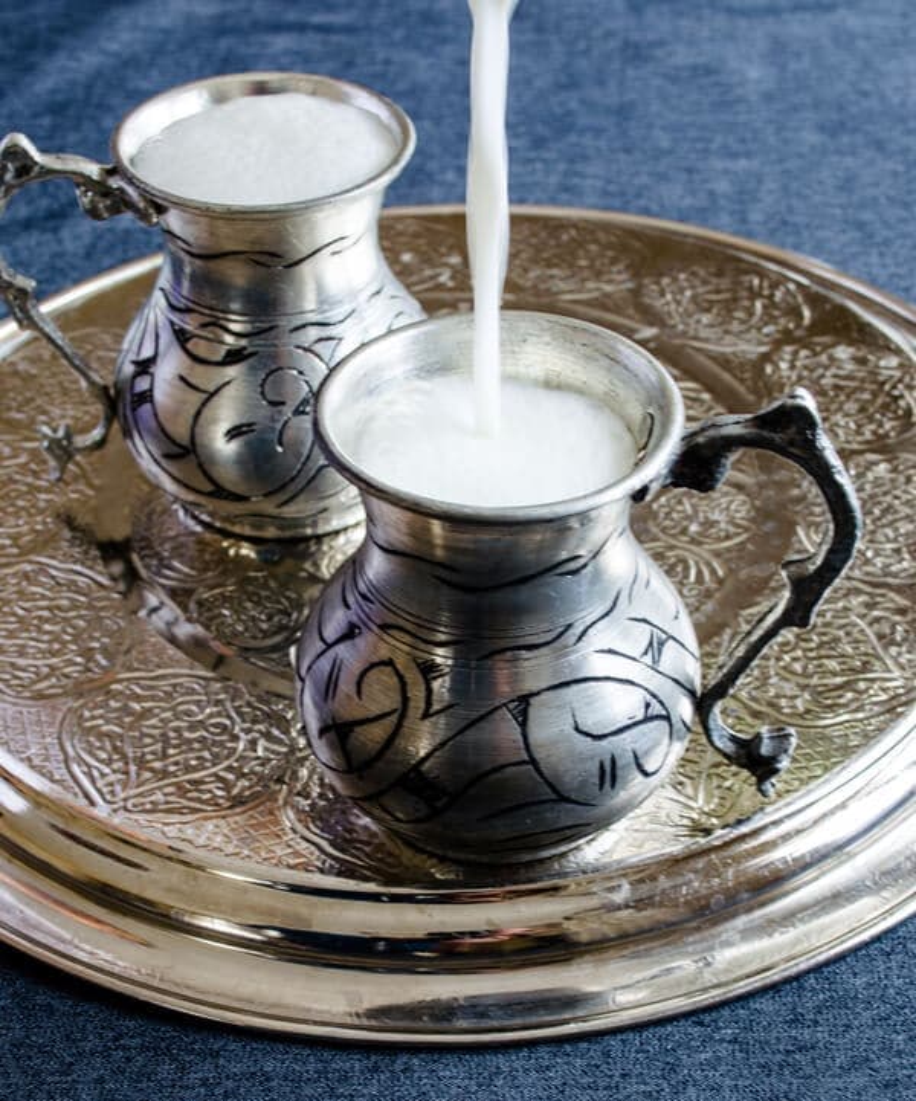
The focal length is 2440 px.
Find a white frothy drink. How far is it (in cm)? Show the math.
Pixel: (490, 463)
Edges: (341, 435), (634, 451)
Apparent size = sqrt((634 - 341)**2 + (451 - 435)**2) = 293 px
True size ~ 5.8 cm
Depth = focal length * true size / apparent size = 2440 * 5.8 / 293 = 48.3 cm
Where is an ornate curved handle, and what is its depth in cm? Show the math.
Pixel: (800, 573)
Edges: (761, 790), (782, 399)
Apparent size = sqrt((782 - 761)**2 + (790 - 399)**2) = 392 px
True size ~ 7.5 cm
Depth = focal length * true size / apparent size = 2440 * 7.5 / 392 = 46.7 cm
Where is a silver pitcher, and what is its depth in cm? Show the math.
Pixel: (535, 611)
Edges: (388, 826), (681, 400)
Apparent size = sqrt((681 - 388)**2 + (826 - 400)**2) = 517 px
True size ~ 10.0 cm
Depth = focal length * true size / apparent size = 2440 * 10.0 / 517 = 47.2 cm
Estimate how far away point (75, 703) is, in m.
0.56
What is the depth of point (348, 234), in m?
0.56
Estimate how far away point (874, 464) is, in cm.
63.2
